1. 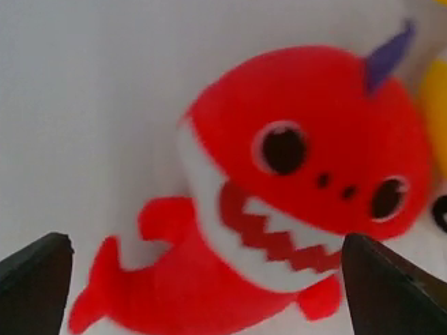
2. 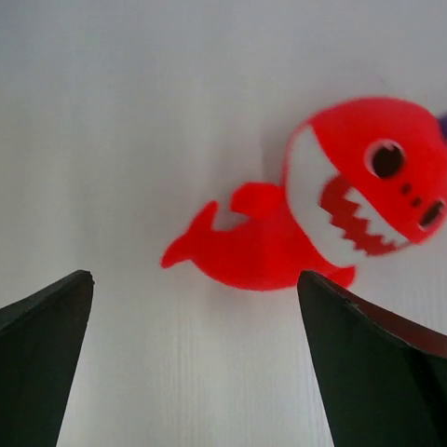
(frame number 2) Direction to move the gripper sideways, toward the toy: right.
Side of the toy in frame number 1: right.
